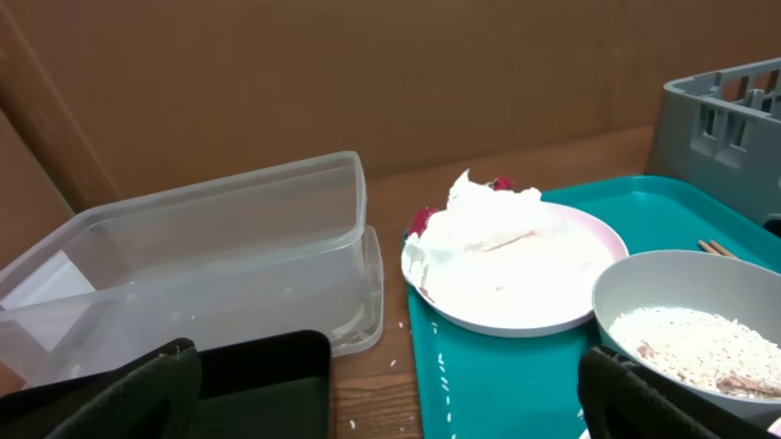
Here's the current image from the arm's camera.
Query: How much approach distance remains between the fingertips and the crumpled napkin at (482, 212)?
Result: 10.9 in.
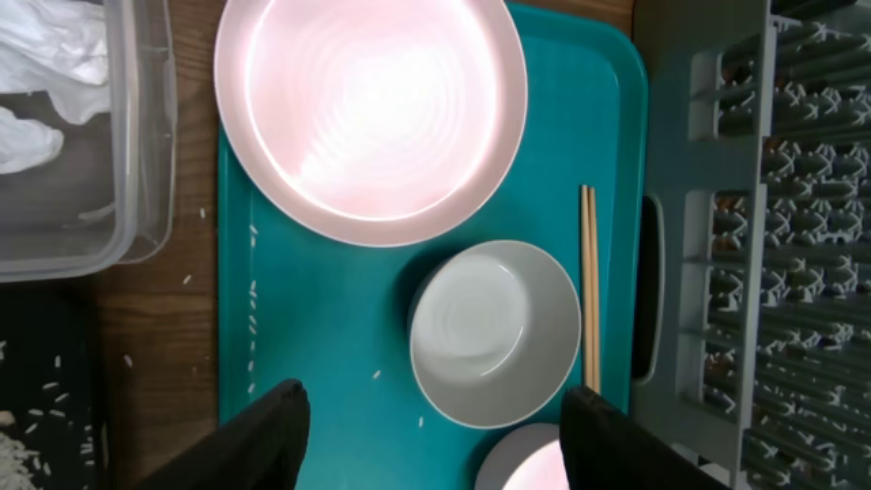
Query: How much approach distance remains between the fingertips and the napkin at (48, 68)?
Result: 5.8 in.
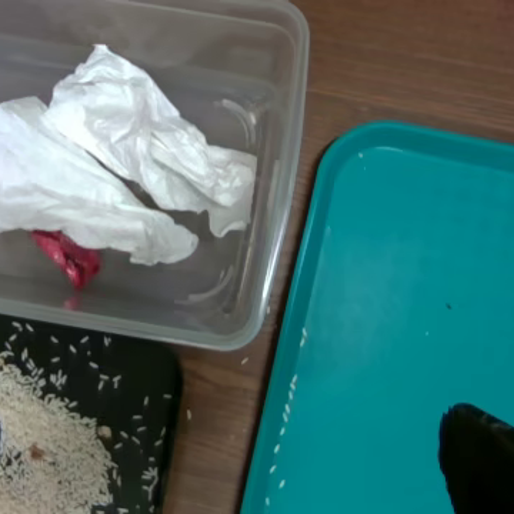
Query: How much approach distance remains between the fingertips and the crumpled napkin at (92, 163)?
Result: 9.2 in.
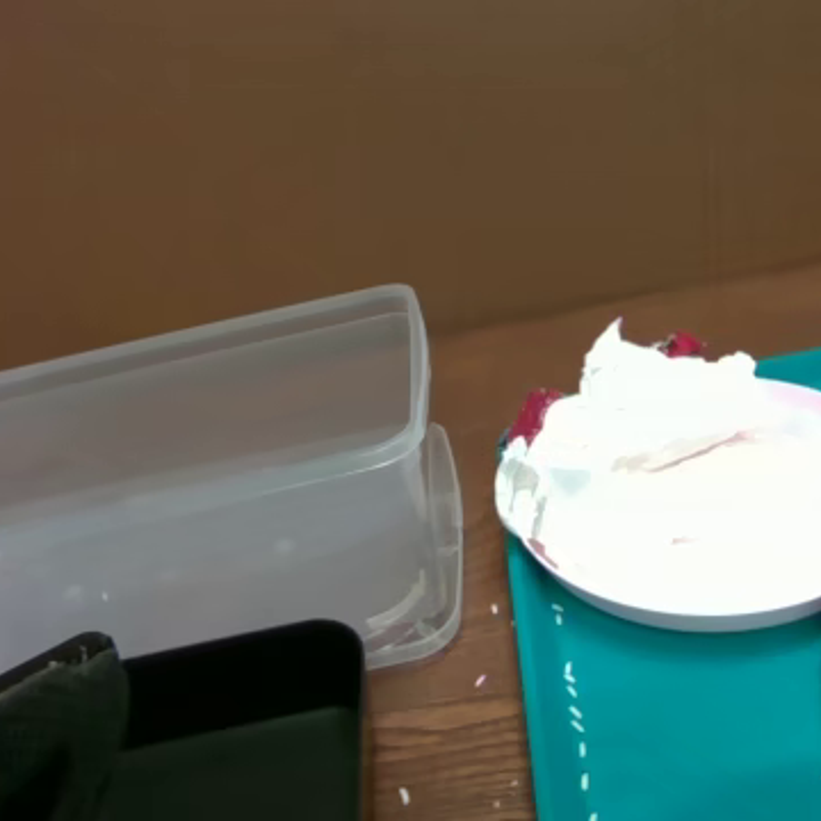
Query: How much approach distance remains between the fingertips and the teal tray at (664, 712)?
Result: 5.0 in.
